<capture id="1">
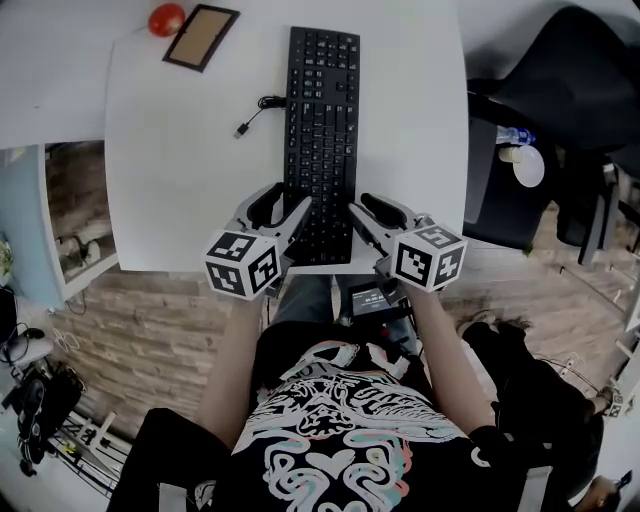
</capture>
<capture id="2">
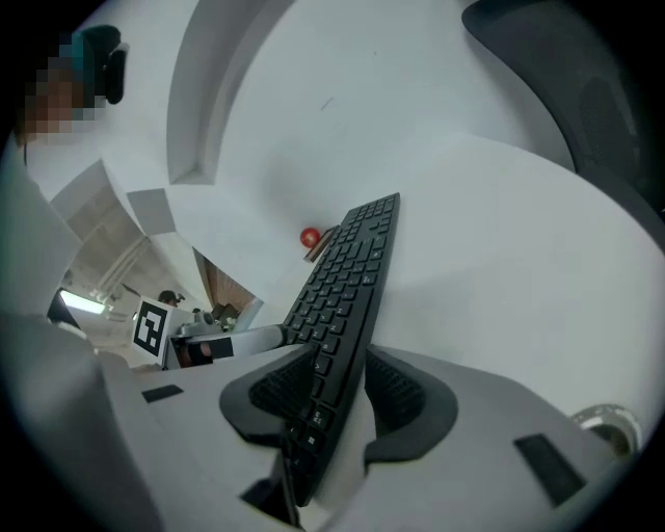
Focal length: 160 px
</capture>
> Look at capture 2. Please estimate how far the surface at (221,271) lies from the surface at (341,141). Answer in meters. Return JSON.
{"result_m": 1.883}
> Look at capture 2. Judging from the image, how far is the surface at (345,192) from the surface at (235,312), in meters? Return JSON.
{"result_m": 2.898}
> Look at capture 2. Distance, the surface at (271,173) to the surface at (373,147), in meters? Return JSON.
{"result_m": 0.375}
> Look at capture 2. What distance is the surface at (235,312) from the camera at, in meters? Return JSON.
{"result_m": 2.484}
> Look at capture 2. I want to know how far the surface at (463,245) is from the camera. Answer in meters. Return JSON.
{"result_m": 0.134}
